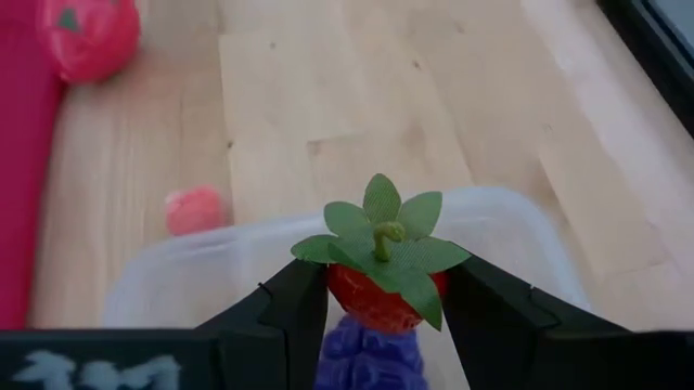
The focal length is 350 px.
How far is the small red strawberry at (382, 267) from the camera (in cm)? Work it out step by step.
Actual size ≈ 3.8 cm
Edges: (348, 311), (440, 195)
Size in pixels = √((440 - 348)² + (311 - 195)²) = 148 px
Distance = focal length · actual size / size in pixels = 350 · 3.8 / 148 = 9.0 cm
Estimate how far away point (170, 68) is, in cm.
23.0
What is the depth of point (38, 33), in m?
0.19
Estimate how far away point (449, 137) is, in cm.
22.2
